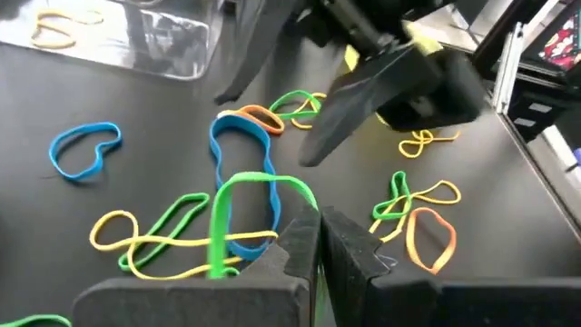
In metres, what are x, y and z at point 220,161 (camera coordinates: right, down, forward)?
(-0.067, -0.005, 0.271)

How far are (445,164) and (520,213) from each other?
0.326 ft

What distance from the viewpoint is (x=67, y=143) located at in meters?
0.256

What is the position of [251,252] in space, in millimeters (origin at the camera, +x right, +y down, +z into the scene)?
(-32, 64, 220)

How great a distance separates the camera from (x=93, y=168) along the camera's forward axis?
0.236 meters

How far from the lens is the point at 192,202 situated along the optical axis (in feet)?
0.818

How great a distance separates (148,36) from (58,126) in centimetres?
17.7

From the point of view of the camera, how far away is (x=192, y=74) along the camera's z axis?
350 millimetres

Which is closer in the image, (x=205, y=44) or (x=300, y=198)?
(x=300, y=198)

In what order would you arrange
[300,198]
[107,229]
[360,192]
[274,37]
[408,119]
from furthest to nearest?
[360,192] > [300,198] > [107,229] > [408,119] > [274,37]

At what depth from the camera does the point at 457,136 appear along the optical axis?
41.1 centimetres

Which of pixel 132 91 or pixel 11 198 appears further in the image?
pixel 132 91

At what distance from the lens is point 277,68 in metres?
0.408

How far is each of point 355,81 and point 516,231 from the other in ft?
0.968

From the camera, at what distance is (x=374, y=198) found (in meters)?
0.302

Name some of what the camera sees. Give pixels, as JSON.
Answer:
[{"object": "green rubber band", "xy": [261, 182]}]

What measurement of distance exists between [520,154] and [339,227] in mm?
466

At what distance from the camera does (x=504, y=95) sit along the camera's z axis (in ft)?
1.625
